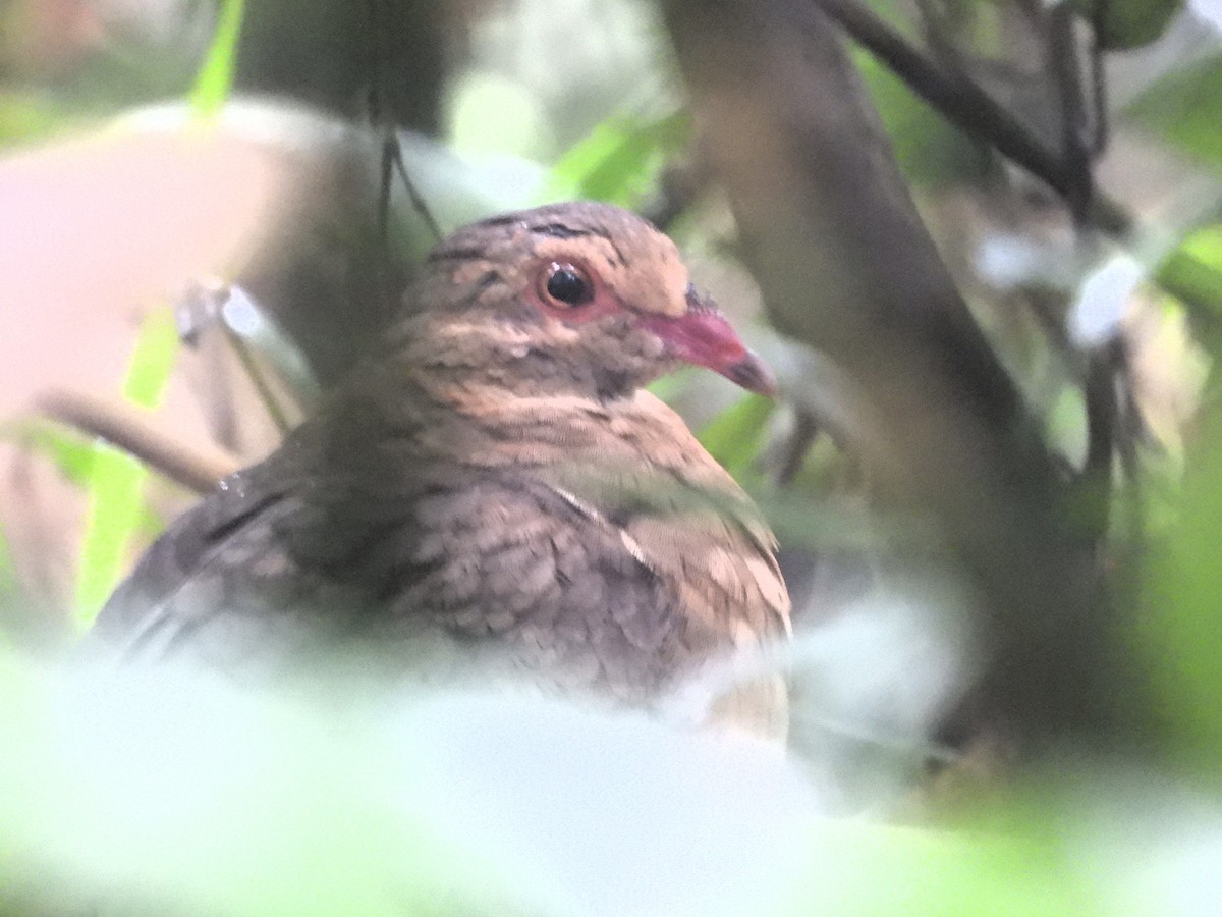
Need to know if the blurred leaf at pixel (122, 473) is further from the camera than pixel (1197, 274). Yes
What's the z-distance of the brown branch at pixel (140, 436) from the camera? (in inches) 10.0 inches
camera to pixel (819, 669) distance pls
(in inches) 6.7 inches
